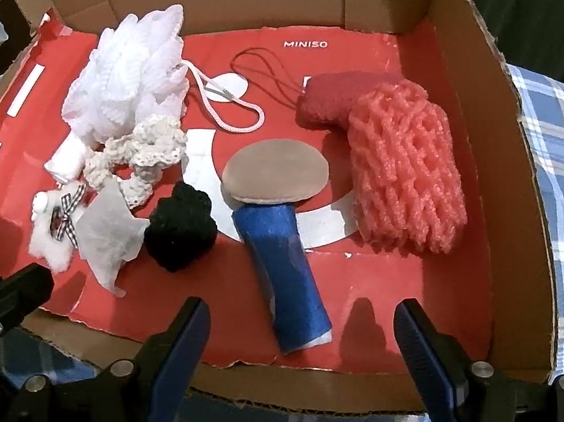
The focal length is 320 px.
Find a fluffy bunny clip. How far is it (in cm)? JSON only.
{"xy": [52, 221], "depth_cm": 16.8}
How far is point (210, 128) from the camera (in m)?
0.20
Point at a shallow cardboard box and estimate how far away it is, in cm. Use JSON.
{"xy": [512, 179], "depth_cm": 10.5}
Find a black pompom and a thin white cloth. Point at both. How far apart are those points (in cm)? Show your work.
Black pompom: at (182, 226), depth ≈ 14.1 cm
Thin white cloth: at (109, 237), depth ≈ 14.6 cm
Difference across the image ≈ 4.5 cm
Depth difference = 14.6 - 14.1 = 0.5 cm
Total distance = √(difference across the image² + depth difference²) = √(4.5² + 0.5²) = 4.5 cm
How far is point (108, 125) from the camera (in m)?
0.16
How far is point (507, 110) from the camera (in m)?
0.11
